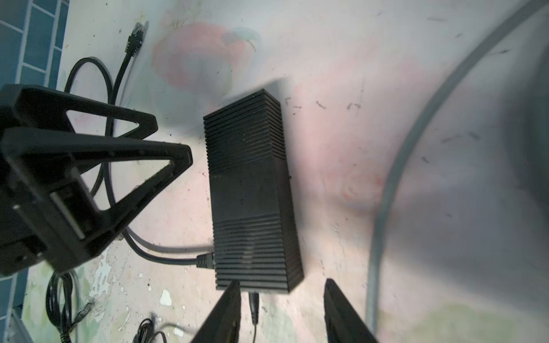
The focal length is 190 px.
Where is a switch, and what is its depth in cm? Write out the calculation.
Pixel: (249, 190)
Edge pixels: (210, 199), (291, 189)
Size in the image = sqrt((291 - 210)^2 + (199 - 189)^2) = 82 px
True size ≈ 6.9 cm
Distance from the camera = focal length * true size / size in the image = 190 * 6.9 / 82 = 16.0 cm
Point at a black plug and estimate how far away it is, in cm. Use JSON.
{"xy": [205, 261], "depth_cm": 17.6}
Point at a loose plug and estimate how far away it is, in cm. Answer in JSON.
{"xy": [136, 32], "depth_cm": 27.6}
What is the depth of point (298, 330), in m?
0.15
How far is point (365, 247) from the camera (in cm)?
13.4
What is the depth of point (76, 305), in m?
0.32
